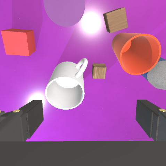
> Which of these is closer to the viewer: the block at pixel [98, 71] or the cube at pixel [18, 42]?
Going with the cube.
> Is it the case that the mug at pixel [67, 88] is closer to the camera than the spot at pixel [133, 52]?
No
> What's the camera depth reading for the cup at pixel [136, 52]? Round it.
I'd estimate 28 cm.
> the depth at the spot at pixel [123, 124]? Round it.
44 cm, roughly.
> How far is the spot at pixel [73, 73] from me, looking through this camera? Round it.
The depth is 27 cm.
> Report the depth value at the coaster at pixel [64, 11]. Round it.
Around 27 cm.
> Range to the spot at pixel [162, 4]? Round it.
Approximately 27 cm.
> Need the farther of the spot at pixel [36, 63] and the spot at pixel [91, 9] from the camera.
The spot at pixel [36, 63] is the more distant one.
